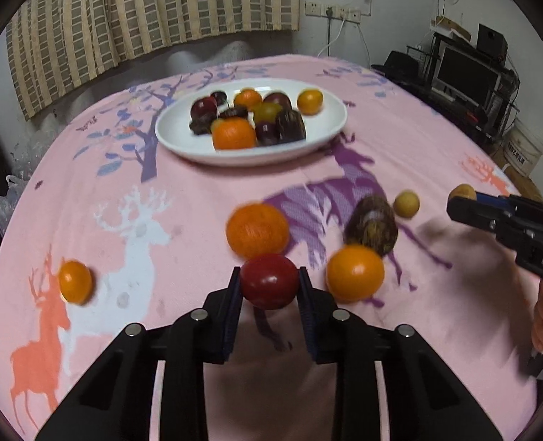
estimated 3D distance, the spot at pixel (361,159) to the spot at pixel (332,213) - 0.099 metres.
the spot at pixel (261,304) compared to the spot at pixel (447,263), nearer - The spot at pixel (261,304).
more distant: the spot at pixel (361,159) or the spot at pixel (145,326) - The spot at pixel (361,159).
d(the spot at pixel (447,263), the spot at pixel (249,229)) - 0.177 metres.
